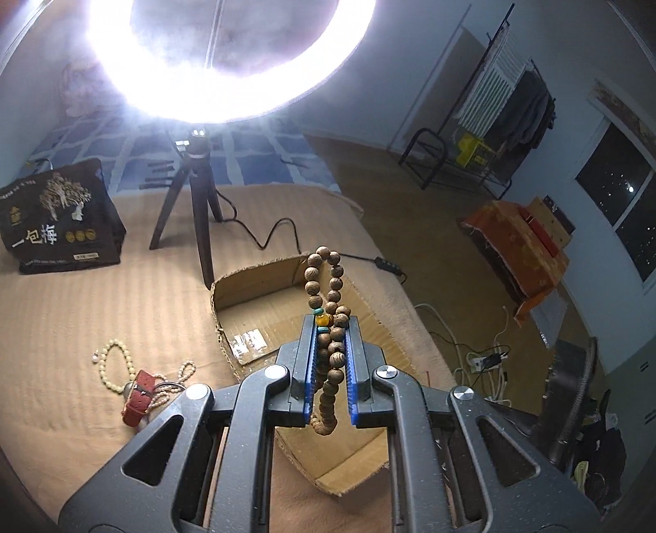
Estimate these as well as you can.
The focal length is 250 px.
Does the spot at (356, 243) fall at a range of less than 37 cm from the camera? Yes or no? No.
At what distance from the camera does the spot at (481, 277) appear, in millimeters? 1222 mm or so.
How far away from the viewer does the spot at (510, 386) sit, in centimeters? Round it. The spot at (510, 386) sits about 78 cm away.
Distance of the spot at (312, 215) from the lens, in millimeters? 494 mm, roughly.
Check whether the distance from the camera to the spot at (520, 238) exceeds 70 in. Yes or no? No.
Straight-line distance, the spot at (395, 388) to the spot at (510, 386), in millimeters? Approximately 1168 mm.
